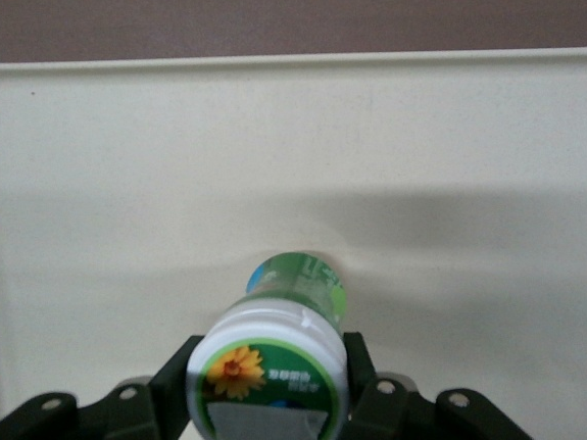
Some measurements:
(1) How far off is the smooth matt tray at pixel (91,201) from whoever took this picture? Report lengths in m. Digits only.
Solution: 0.22
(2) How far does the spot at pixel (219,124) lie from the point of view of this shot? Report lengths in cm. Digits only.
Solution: 20
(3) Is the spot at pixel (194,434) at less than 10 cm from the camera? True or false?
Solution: false
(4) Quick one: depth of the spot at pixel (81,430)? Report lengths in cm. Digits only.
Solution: 10
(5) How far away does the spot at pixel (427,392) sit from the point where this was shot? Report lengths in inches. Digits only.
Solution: 9
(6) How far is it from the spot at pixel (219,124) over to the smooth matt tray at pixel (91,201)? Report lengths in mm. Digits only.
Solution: 84
